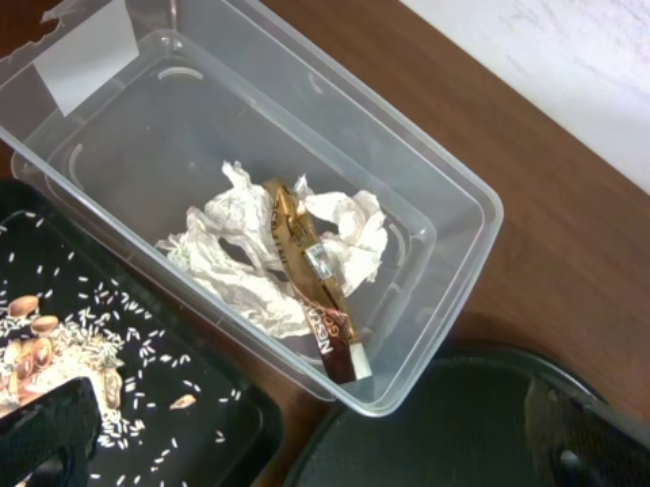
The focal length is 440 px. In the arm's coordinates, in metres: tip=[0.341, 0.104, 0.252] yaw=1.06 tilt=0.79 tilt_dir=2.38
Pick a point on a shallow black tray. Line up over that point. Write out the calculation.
Shallow black tray: at (35, 236)
Where the gripper would land: (230, 385)
Gap right in the image: about -0.153 m
Gap up in the image: about 0.107 m
Image right, in the arm's axes = (cos(yaw), sin(yaw)) = (cos(1.06), sin(1.06)) = (0.489, 0.872)
Image up, in the arm's axes = (-sin(yaw), cos(yaw)) = (-0.872, 0.489)
Move = gap right * image right + gap up * image up = -0.153 * (0.489, 0.872) + 0.107 * (-0.872, 0.489) = (-0.168, -0.081) m
Goal = tip + move = (0.341, 0.104) + (-0.168, -0.081) = (0.173, 0.023) m
Length of the move = sqrt((-0.168)^2 + (-0.081)^2) = 0.187 m
Already lined up (within 0.02 m)? 0.187 >= 0.02, so no
